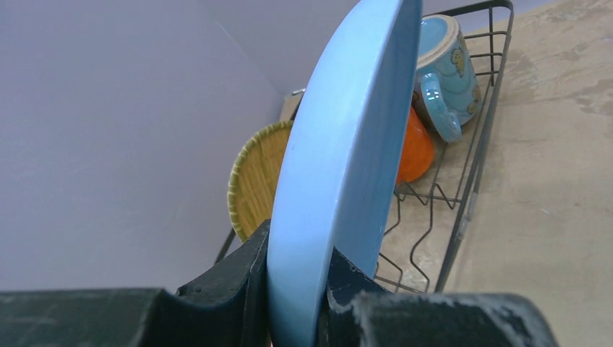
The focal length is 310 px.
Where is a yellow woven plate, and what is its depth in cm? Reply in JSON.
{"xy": [256, 169], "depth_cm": 36.8}
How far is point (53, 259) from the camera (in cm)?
34.4
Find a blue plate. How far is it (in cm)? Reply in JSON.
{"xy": [337, 178], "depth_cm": 7.9}
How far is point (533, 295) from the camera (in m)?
0.289
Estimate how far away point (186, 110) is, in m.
0.513
